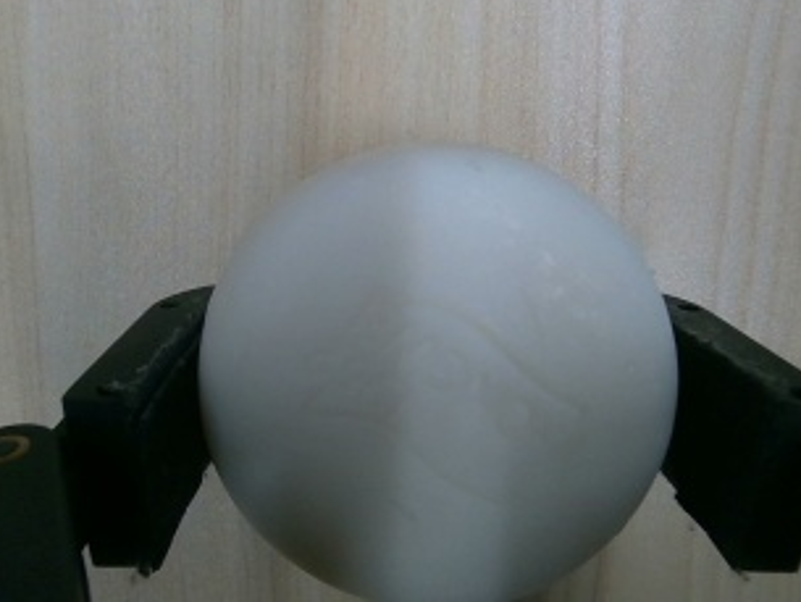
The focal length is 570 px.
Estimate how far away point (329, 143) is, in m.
0.105
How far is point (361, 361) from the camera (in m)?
0.066
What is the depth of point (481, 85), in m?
0.103
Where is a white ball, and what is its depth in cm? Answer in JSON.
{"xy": [437, 350], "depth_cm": 6.4}
